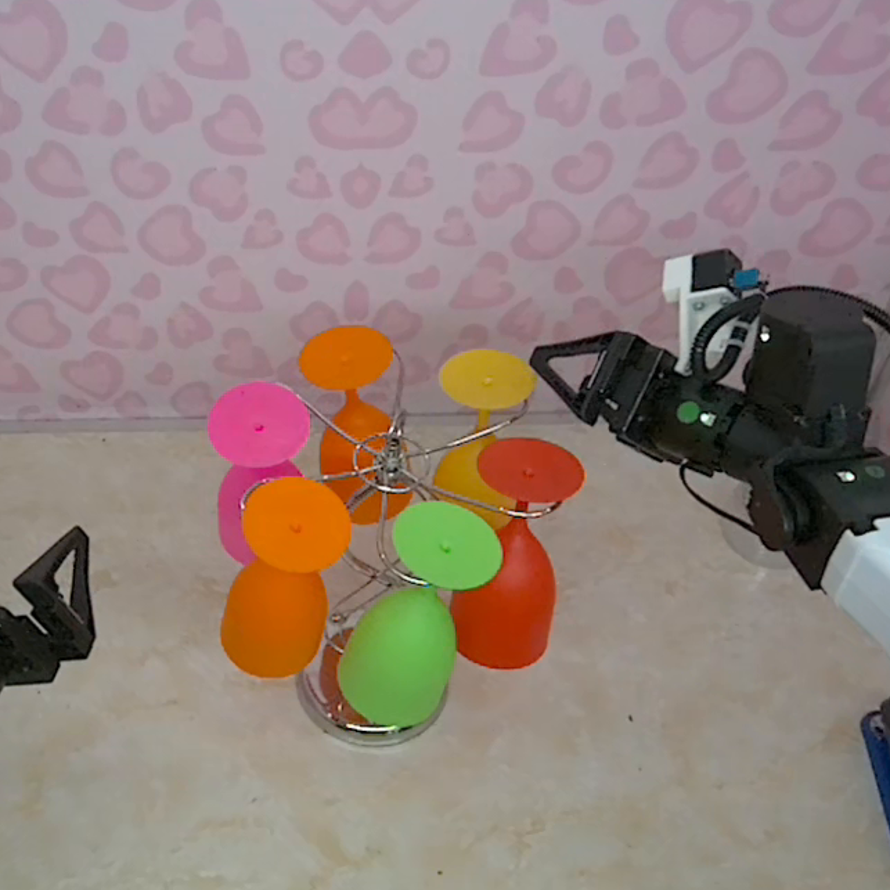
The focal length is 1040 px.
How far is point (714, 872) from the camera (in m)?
0.889
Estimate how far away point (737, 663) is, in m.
1.036
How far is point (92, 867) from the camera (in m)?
0.896
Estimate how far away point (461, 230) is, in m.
1.072
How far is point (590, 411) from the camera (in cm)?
71.3
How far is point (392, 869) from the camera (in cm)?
89.5
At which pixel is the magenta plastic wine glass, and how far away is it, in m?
(258, 429), 0.767 m
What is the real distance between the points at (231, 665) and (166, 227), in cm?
48.7
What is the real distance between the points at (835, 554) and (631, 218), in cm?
57.3
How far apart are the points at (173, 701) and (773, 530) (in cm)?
57.9
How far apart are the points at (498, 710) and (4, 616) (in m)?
0.534
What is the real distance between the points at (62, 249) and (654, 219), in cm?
61.4
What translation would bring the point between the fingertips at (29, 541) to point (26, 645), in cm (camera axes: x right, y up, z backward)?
2.0, -6.2, 8.1
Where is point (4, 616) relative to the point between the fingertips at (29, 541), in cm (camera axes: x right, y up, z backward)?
1.1, -4.2, 9.8
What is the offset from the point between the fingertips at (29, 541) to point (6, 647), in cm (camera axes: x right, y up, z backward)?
0.9, -6.2, 8.7
